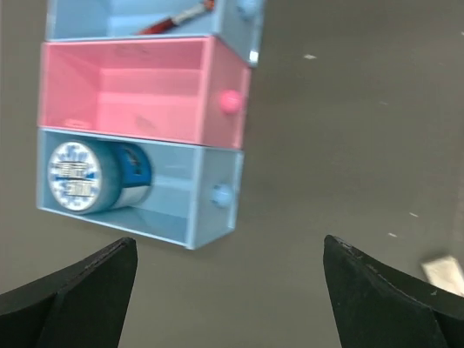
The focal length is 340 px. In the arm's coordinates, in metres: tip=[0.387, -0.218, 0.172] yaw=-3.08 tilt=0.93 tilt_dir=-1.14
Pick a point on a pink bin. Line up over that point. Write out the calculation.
Pink bin: pixel (179, 90)
Going straight down, the gripper lands at: (309, 220)
Offset right in the image: about -0.118 m
Offset up in the image: about 0.120 m
Image right, in the arm's axes = (cos(yaw), sin(yaw)) = (cos(-3.08), sin(-3.08)) = (-0.998, -0.062)
Image up, in the arm's axes = (-sin(yaw), cos(yaw)) = (0.062, -0.998)
Move = offset right * image right + offset up * image up = -0.118 * (-0.998, -0.062) + 0.120 * (0.062, -0.998) = (0.125, -0.112) m
New position = tip + move = (0.387, -0.218) + (0.125, -0.112) = (0.512, -0.330) m
Length of the move = sqrt(0.125^2 + (-0.112)^2) = 0.168 m
Lined up to begin with (within 0.02 m)? 0.168 >= 0.02, so no
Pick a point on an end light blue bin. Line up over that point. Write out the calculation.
End light blue bin: pixel (192, 210)
Going straight down, the gripper lands at: (309, 220)
Offset right in the image: about -0.062 m
Offset up in the image: about 0.011 m
Image right, in the arm's axes = (cos(yaw), sin(yaw)) = (cos(-3.08), sin(-3.08)) = (-0.998, -0.062)
Image up, in the arm's axes = (-sin(yaw), cos(yaw)) = (0.062, -0.998)
Move = offset right * image right + offset up * image up = -0.062 * (-0.998, -0.062) + 0.011 * (0.062, -0.998) = (0.063, -0.007) m
New position = tip + move = (0.387, -0.218) + (0.063, -0.007) = (0.450, -0.225) m
Length of the move = sqrt(0.063^2 + (-0.007)^2) = 0.063 m
Lined up to begin with (within 0.02 m)? 0.063 >= 0.02, so no
